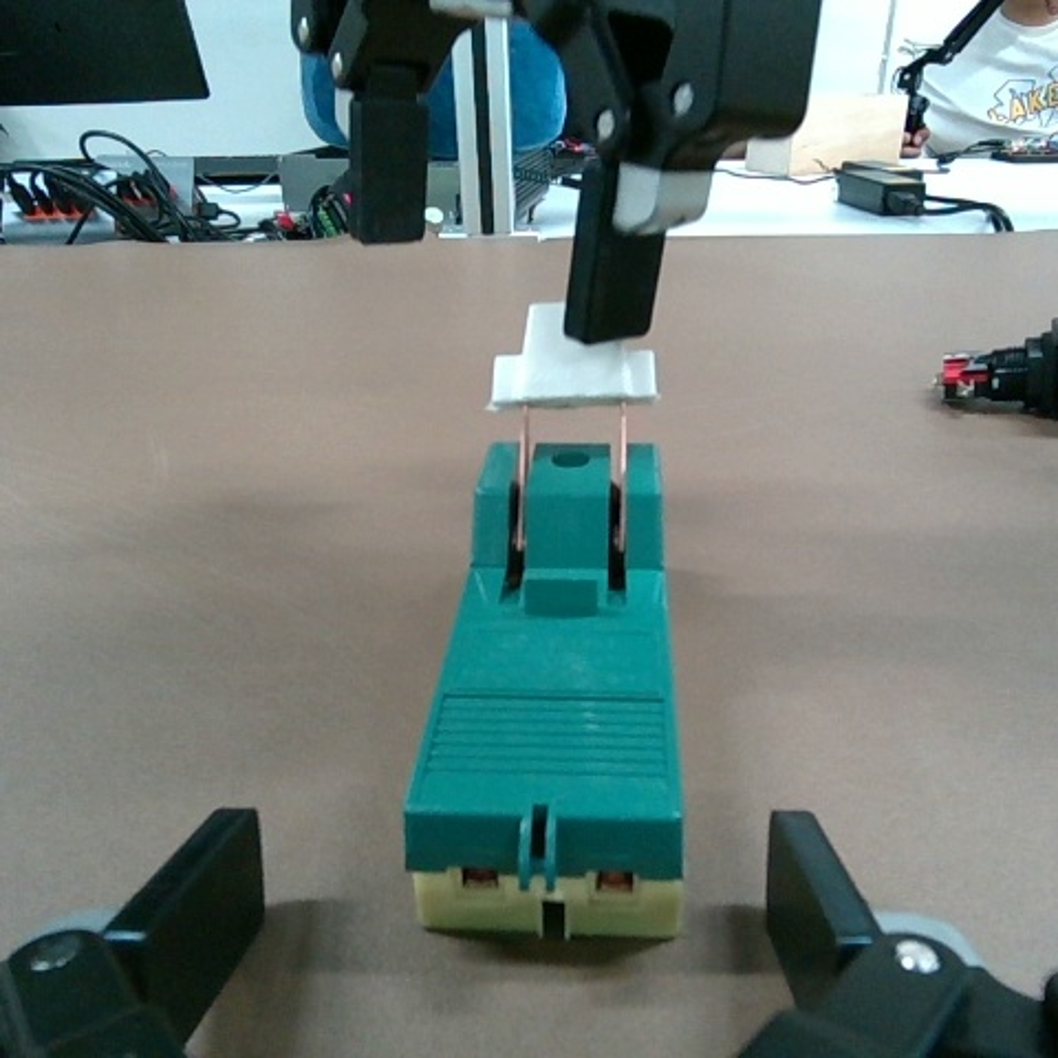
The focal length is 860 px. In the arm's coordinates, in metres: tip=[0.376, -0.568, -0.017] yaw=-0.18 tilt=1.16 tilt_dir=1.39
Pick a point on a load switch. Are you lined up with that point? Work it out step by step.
Load switch: pixel (547, 730)
Spot straight below the gripper: (517, 861)
Offset right in the image ≈ 0.007 m
Offset up in the image ≈ -0.005 m (as if seen from straight overhead; perspective puts the point's pixel above the landing spot)
Image right, in the arm's axes = (cos(yaw), sin(yaw)) = (cos(-0.18), sin(-0.18)) = (0.984, -0.179)
Image up, in the arm's axes = (-sin(yaw), cos(yaw)) = (0.179, 0.984)
Move = offset right · image right + offset up · image up = 0.007 · (0.984, -0.179) + (-0.005) · (0.179, 0.984) = (0.006, -0.006) m
New position = tip + move = (0.376, -0.568) + (0.006, -0.006) = (0.382, -0.574) m
Length of the move = √(0.006² + (-0.006)²) = 0.008 m
Lined up (within 0.02 m)? 0.008 < 0.02, so yes
